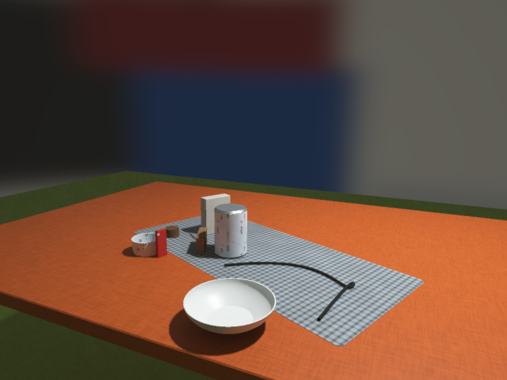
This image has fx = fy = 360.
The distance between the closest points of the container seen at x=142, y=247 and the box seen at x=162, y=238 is 0.7 cm.
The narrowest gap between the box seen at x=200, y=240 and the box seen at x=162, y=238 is 6.5 cm.
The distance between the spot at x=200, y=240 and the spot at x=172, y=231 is 13.6 cm.
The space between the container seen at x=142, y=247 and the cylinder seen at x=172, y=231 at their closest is 5.7 cm.
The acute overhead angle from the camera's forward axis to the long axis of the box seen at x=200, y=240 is 2°.
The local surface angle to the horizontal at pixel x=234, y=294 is 37°.
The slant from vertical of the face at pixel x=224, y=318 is 90°.
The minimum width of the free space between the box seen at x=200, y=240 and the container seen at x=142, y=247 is 7.9 cm.
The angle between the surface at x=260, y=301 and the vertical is 50°.
